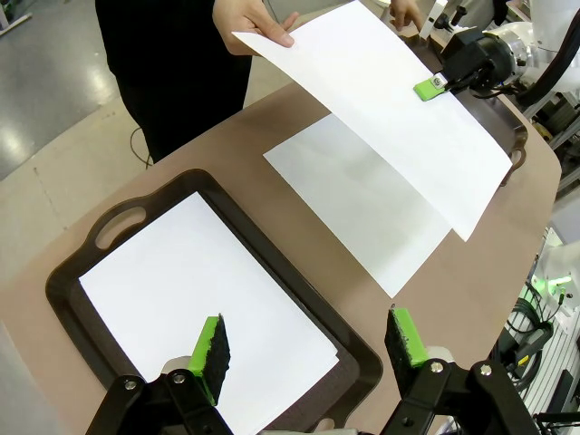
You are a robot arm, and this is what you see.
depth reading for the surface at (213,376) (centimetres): 11.2
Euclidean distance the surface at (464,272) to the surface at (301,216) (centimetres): 30.0
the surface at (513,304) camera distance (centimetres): 51.5
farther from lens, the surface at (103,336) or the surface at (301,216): surface at (301,216)
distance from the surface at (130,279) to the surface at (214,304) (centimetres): 11.9
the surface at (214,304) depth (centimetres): 40.7
